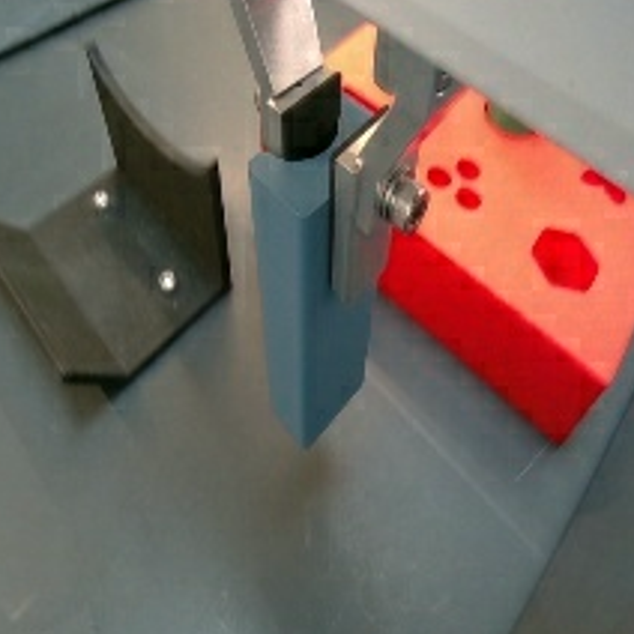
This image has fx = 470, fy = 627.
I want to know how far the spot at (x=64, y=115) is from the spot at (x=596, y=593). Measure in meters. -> 0.421
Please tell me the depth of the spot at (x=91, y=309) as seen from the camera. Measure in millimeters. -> 275
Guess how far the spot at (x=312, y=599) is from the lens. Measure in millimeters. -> 213
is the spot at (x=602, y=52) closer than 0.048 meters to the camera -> No
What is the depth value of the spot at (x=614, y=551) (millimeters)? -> 204
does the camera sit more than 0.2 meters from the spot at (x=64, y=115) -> Yes
